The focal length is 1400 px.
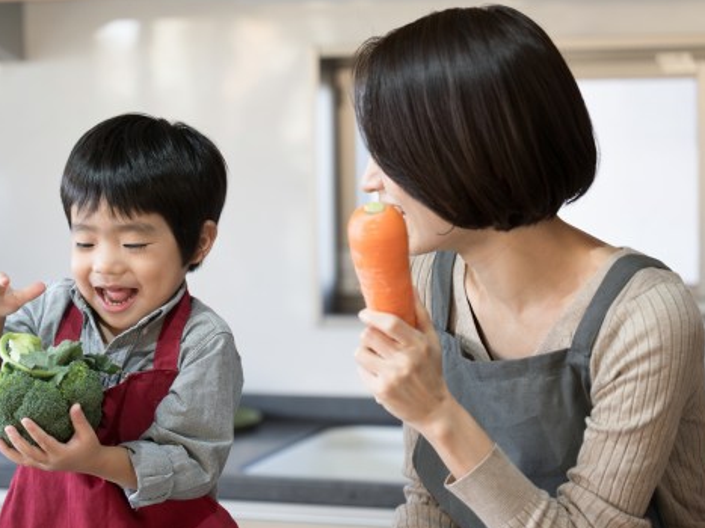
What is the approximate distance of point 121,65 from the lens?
317 centimetres

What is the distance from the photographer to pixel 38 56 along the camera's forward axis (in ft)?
10.5

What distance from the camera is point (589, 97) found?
9.68 feet

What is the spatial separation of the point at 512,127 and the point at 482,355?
297 millimetres

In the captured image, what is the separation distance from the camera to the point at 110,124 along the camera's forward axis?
1567mm

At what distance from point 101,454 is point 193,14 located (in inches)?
75.3

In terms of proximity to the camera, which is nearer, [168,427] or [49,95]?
[168,427]

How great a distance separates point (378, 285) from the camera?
3.96 feet

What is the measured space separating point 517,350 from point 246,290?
5.74 ft

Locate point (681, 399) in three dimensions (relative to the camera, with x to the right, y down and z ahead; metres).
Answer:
(0.31, 0.13, 1.33)

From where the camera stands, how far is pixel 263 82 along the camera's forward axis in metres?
3.10

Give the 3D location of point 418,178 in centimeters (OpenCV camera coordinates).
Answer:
(6, -8, 130)

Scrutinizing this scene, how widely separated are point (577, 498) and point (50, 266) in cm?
211

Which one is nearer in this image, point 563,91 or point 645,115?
point 563,91

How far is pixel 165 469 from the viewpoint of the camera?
140 centimetres

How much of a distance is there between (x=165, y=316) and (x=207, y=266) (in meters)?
1.62

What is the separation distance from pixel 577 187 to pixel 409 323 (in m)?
0.24

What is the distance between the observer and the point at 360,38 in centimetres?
305

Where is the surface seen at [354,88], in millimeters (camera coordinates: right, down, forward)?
(1, -169, 1351)

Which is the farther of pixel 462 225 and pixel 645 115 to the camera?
pixel 645 115

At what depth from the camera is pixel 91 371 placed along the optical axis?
4.67 feet
